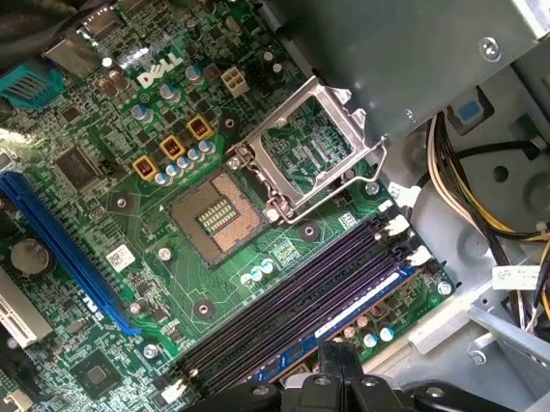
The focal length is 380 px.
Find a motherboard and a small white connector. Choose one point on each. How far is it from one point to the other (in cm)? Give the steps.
Motherboard: pixel (179, 265), depth ≈ 21.6 cm
Small white connector: pixel (233, 77), depth ≈ 19.9 cm
Difference in the image plane ≈ 10.5 cm
Depth difference = 21.6 - 19.9 = 1.7 cm
Total distance = √(difference in the image plane² + depth difference²) = √(10.5² + 1.7²) = 10.6 cm
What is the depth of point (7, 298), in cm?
20.0
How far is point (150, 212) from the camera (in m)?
0.214
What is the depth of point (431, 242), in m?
0.231
